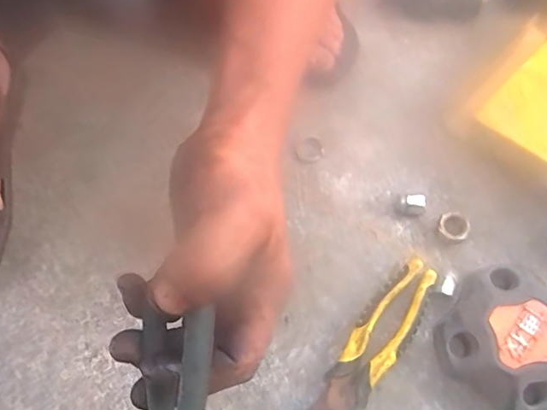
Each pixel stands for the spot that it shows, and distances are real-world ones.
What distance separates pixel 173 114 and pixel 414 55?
0.27 m

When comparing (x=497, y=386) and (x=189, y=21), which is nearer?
(x=497, y=386)

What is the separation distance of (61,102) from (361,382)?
16.34 inches

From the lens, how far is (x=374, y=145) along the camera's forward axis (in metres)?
0.51

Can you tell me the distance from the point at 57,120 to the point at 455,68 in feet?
1.41

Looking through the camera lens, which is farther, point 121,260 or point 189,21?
point 189,21

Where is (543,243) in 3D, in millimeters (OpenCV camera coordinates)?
(265, 38, 460)

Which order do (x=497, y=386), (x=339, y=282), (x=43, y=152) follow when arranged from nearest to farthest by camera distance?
(x=497, y=386), (x=339, y=282), (x=43, y=152)

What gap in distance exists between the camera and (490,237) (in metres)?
0.47

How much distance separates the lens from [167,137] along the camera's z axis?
0.52 metres

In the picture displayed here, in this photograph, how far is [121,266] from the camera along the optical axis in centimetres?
47.8

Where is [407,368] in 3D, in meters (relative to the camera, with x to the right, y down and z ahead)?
(0.123, 0.150, 0.423)

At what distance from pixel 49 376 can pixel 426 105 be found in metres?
0.46

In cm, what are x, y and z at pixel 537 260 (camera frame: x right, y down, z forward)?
(25.6, 5.5, 45.3)

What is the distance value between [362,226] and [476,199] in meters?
0.12

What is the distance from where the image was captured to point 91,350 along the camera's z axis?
45.4cm

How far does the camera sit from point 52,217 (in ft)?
1.61

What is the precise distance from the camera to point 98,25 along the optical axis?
0.58 metres

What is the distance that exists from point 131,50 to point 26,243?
235 mm

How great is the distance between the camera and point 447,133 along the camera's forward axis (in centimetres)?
52.2

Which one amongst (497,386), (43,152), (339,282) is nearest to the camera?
(497,386)

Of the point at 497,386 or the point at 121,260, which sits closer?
the point at 497,386

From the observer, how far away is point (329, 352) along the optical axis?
431 millimetres
